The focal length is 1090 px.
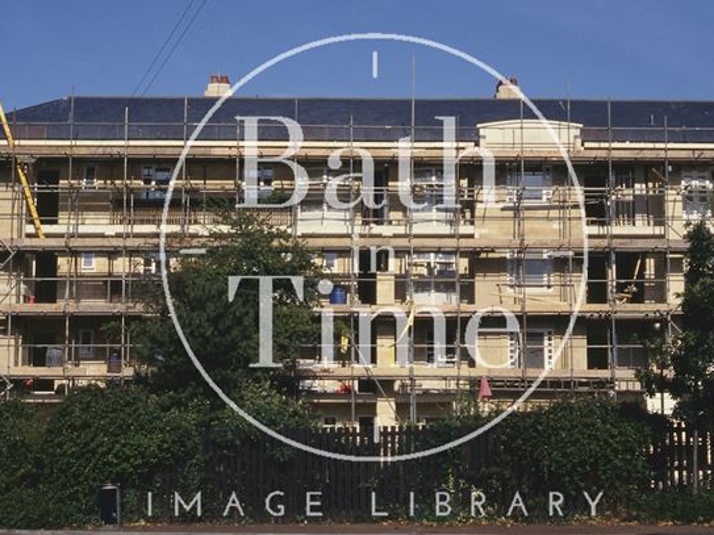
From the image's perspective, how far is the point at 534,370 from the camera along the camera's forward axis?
3233 centimetres

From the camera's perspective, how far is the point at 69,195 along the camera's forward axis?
111 feet

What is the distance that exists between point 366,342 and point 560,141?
28.3 feet

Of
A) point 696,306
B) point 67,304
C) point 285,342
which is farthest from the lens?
point 67,304

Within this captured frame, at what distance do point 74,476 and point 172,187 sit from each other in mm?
13802

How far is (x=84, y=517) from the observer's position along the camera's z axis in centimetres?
2094

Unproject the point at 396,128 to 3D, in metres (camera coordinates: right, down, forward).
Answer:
(1.21, -4.26, 33.20)

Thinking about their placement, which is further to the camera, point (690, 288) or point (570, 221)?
point (570, 221)

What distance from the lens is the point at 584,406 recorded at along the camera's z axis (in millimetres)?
21107

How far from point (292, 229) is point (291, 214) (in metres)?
1.17

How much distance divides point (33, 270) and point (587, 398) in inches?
771

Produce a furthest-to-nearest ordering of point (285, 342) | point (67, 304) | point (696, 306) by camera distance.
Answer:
point (67, 304) → point (285, 342) → point (696, 306)

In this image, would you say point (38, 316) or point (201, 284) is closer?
point (201, 284)

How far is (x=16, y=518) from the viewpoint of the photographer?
2025 cm

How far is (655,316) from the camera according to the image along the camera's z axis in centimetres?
3243

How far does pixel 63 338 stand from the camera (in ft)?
113

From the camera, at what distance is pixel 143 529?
20.5 metres

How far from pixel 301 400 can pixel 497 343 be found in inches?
330

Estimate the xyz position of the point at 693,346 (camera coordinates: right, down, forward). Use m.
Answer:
(6.57, 1.54, 21.12)

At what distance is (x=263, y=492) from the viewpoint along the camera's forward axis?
2125cm

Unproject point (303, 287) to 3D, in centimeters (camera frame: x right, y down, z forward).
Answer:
(-140, 51, 2826)

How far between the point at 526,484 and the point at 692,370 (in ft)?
12.8

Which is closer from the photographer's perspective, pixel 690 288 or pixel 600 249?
pixel 690 288
